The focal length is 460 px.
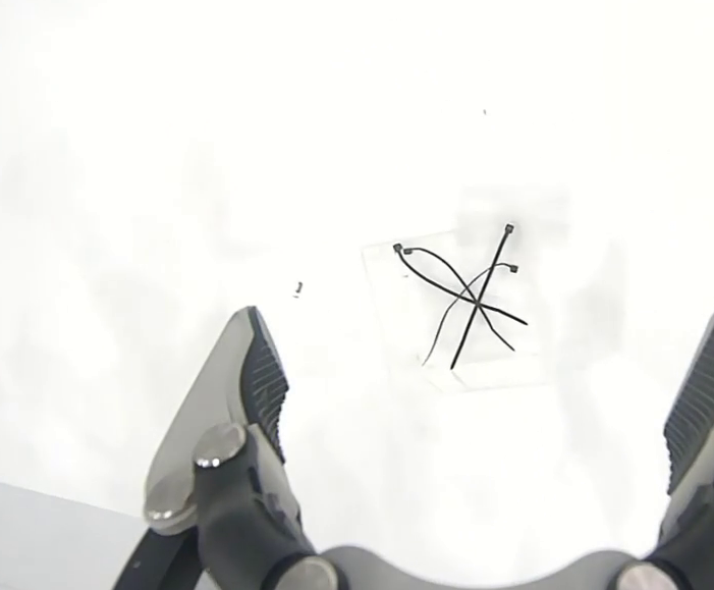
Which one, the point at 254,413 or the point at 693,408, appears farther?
the point at 254,413

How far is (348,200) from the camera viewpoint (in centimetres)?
30.1

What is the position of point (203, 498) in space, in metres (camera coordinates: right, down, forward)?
(-0.023, 0.033, 0.086)

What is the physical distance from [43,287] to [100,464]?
145mm

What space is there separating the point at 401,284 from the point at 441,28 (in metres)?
0.155

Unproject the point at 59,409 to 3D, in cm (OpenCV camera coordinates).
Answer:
(-22.0, 8.8, 44.1)

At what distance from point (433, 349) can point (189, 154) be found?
20.8 centimetres

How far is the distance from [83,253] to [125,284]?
3.9 cm

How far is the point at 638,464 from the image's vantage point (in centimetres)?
25.8

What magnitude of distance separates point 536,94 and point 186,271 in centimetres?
26.7

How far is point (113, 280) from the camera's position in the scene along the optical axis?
391 millimetres

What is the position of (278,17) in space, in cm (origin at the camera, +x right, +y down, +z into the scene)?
(-4.3, -16.9, 29.3)

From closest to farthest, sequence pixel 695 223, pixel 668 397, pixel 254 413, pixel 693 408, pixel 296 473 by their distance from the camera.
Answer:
pixel 693 408, pixel 254 413, pixel 695 223, pixel 668 397, pixel 296 473

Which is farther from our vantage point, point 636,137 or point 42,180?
point 42,180

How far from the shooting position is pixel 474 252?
273mm

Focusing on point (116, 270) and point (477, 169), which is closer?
point (477, 169)

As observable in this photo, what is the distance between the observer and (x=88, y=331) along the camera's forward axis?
0.412 meters

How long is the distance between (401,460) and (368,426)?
34 mm

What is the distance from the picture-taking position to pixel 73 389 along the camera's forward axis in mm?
431

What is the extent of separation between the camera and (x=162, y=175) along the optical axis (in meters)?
0.354

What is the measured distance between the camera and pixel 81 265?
1.309 feet

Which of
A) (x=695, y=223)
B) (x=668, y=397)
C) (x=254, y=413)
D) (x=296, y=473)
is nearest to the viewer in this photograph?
(x=254, y=413)

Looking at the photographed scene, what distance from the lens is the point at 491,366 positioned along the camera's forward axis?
0.287m
